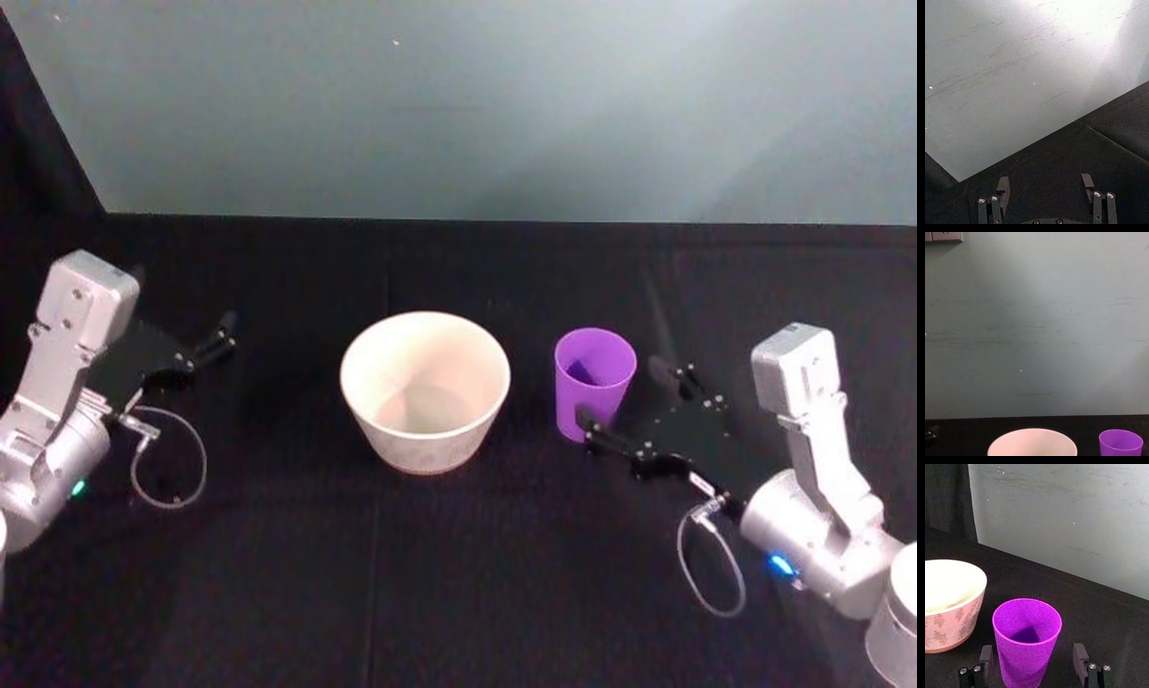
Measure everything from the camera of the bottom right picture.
Input: Is pixel x=1143, y=467 nearer to the camera than the pale bowl near x=927, y=602, or the other way round?
Output: the pale bowl near x=927, y=602
Input: Estimate the distance between the camera and pixel x=1147, y=652. Report lengths in centimetres.
Output: The depth is 28.4 centimetres.
Input: Let me know the depth of pixel x=1093, y=559. Report lengths in centimetres.
Output: I'd estimate 72.9 centimetres.
Input: In this photo, does pixel x=1050, y=649 lie less than 11 centimetres from the point the shot was taken from? Write 1 for yes and 0 for no.
Output: 0
Input: Pixel x=1050, y=649 is how far from the pale bowl near x=927, y=602, in centimetres?
Output: 21.0 centimetres or so.
Input: Depth-wise, which is further back, pixel x=952, y=555 or pixel x=1075, y=474?
Output: I'd go with pixel x=1075, y=474.
Input: Tell me how far into the scene pixel x=1098, y=573 sits, measured from the camera. Report lengths in centimetres.
Output: I'd say 74.1 centimetres.
